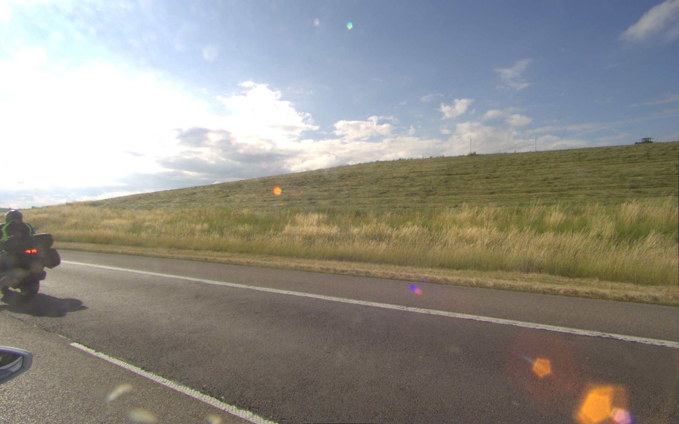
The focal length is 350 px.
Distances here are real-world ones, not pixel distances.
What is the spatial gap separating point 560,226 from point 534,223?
69.5 inches

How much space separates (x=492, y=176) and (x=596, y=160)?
15823 millimetres

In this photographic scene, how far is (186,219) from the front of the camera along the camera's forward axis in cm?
3276

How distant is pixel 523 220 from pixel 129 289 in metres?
19.4

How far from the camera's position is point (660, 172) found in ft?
106

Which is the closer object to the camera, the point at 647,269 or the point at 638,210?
the point at 647,269

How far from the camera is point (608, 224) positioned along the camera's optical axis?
15.0 metres

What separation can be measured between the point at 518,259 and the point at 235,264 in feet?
31.4

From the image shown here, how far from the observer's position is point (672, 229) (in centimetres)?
1510

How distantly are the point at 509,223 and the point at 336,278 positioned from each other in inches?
501

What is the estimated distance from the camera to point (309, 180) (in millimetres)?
66492

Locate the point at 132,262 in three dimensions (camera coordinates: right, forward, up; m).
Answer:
(-7.84, 13.15, -1.61)

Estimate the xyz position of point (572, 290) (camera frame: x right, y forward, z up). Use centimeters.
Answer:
(501, 747, -149)

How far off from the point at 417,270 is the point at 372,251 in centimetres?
264

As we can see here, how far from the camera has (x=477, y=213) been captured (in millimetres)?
22086

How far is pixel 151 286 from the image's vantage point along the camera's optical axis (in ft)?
26.5

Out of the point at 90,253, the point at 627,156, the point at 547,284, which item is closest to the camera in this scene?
the point at 547,284

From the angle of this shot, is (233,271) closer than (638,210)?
Yes

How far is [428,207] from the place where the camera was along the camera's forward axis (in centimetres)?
2890

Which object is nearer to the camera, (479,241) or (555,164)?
(479,241)

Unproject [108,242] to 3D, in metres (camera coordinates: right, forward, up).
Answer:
(-16.40, 24.56, -1.64)

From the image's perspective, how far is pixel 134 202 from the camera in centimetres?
6331

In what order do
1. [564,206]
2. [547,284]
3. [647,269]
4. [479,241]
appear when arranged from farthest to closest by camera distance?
[564,206]
[479,241]
[647,269]
[547,284]
